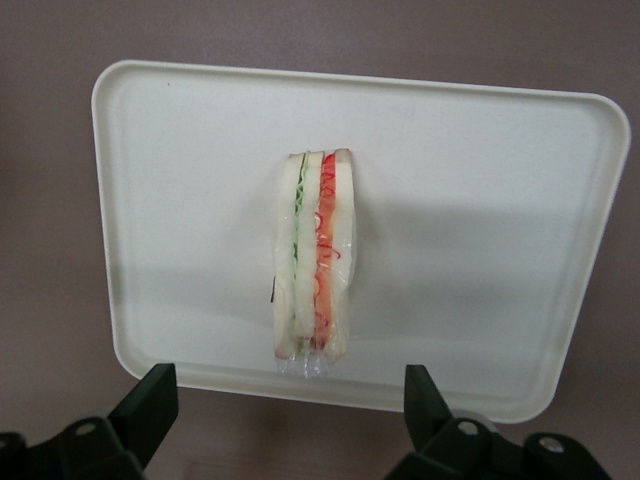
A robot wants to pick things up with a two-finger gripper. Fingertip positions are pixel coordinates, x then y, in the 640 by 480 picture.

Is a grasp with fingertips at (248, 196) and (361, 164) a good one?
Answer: No

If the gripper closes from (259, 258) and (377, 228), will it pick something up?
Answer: Yes

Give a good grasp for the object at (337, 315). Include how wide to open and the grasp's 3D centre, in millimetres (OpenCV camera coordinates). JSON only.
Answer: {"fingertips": [[262, 258], [373, 258]], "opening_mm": 74, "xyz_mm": [-4, 9, 257]}

